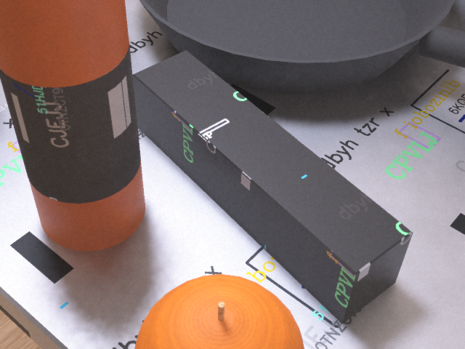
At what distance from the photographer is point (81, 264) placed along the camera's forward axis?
1.204 ft

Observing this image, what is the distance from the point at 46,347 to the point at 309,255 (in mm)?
144

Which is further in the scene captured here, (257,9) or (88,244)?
(257,9)

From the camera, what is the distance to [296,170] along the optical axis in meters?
0.358

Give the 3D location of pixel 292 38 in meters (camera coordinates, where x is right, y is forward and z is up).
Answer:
(0.044, 0.506, 0.100)

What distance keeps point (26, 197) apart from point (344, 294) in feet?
0.632

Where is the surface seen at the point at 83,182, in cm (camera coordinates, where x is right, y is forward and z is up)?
(-7.3, 33.3, -0.4)

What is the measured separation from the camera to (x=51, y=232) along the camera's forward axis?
1.215 feet

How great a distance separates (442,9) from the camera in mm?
472

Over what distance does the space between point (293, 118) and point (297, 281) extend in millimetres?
130

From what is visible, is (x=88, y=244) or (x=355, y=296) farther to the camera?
(x=88, y=244)

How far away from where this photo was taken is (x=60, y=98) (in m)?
0.294

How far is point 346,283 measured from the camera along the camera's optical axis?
1.063 ft

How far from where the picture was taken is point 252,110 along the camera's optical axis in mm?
389

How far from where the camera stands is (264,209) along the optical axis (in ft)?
1.166

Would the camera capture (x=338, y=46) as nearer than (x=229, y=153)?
No

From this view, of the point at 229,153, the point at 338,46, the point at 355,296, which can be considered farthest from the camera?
the point at 338,46

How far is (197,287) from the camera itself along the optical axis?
0.931 ft

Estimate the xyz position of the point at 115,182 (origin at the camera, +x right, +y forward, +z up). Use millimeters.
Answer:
(-59, 344, -4)

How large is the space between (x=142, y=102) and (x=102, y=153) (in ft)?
0.320

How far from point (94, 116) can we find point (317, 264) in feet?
0.424

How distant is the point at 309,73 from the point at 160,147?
0.349 feet

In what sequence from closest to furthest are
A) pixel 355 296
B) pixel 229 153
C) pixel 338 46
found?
1. pixel 355 296
2. pixel 229 153
3. pixel 338 46
